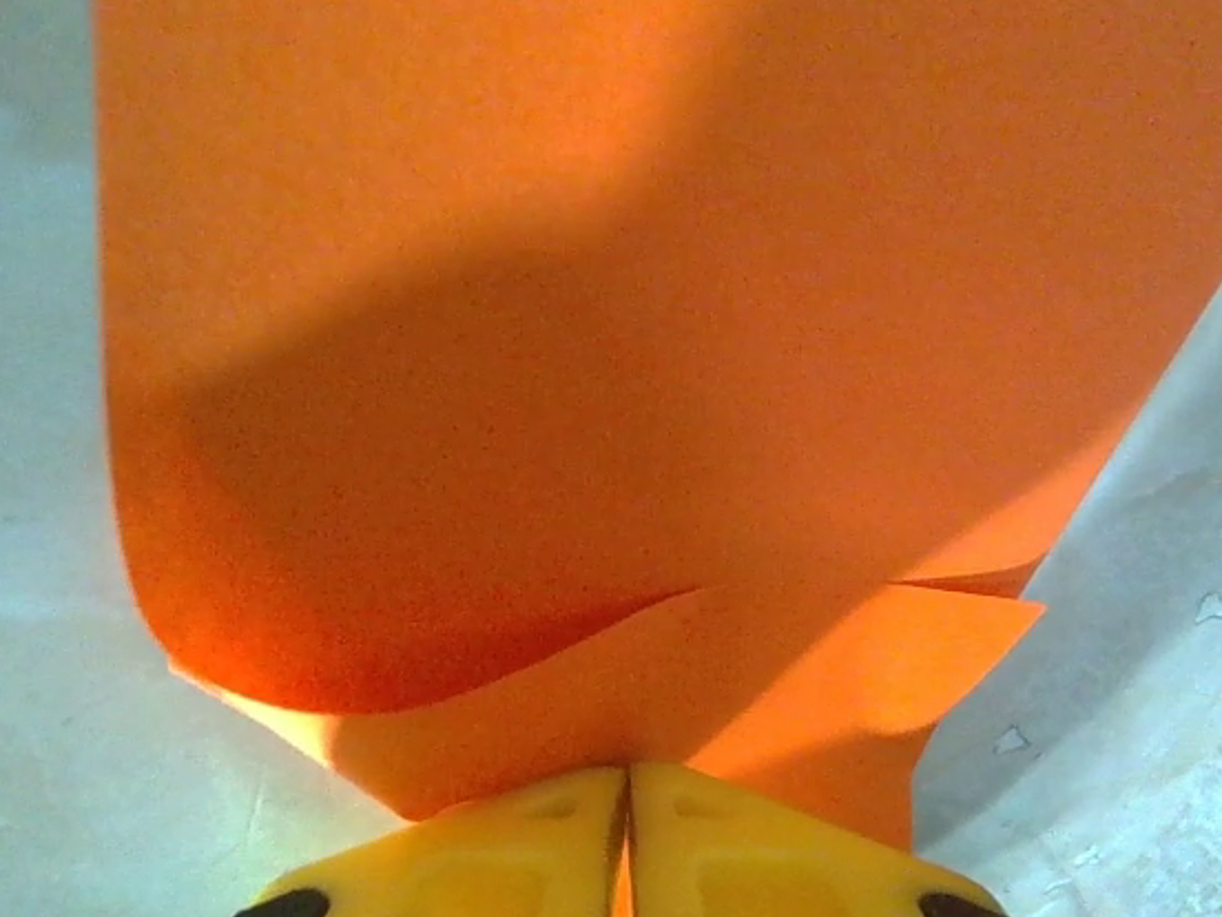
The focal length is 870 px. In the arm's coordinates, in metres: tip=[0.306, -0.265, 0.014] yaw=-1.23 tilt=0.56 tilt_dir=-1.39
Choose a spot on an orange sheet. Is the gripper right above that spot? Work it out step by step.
Orange sheet: at (572, 297)
Spot straight below the gripper: (621, 801)
Error right in the image ≈ -0.005 m
Error up in the image ≈ 0.058 m
Image right, in the arm's axes = (cos(yaw), sin(yaw)) = (cos(-1.23), sin(-1.23)) = (0.334, -0.942)
Image up, in the arm's axes = (-sin(yaw), cos(yaw)) = (0.942, 0.334)
Move = error right · image right + error up · image up = -0.005 · (0.334, -0.942) + 0.058 · (0.942, 0.334) = (0.053, 0.024) m
Goal = tip + move = (0.306, -0.265) + (0.053, 0.024) = (0.359, -0.241) m
Distance to move = √(0.053² + 0.024²) = 0.058 m
Lined up (within 0.02 m)? 0.058 ≥ 0.02, so no
